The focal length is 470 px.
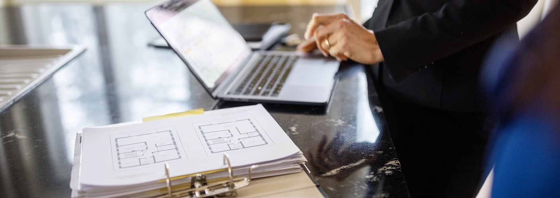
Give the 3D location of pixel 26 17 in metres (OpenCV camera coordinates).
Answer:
(-1.09, -0.35, 2.00)

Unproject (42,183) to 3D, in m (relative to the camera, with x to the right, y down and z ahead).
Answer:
(-0.35, 0.12, 0.68)

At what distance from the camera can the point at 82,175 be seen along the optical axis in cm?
63

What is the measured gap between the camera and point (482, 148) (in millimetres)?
1046

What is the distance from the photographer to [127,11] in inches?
84.2

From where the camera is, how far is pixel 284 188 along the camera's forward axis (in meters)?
0.65

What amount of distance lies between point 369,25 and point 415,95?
264mm

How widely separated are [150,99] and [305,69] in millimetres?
401

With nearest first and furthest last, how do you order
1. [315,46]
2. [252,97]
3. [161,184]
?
[161,184], [252,97], [315,46]

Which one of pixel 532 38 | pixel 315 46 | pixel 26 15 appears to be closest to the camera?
pixel 532 38

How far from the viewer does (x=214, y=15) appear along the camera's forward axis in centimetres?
133

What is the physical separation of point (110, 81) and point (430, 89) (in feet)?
2.60

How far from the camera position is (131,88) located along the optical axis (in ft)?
3.73

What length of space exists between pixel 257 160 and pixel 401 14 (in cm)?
62

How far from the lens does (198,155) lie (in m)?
0.69

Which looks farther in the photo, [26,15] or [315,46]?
[26,15]

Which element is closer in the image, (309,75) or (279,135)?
(279,135)

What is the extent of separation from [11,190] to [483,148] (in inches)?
36.2

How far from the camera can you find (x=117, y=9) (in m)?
2.17

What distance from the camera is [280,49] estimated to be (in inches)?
58.6

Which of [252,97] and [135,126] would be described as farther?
[252,97]

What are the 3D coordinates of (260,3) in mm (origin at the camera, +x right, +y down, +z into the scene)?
(-108, -521, 2543)

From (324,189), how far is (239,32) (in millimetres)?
1025
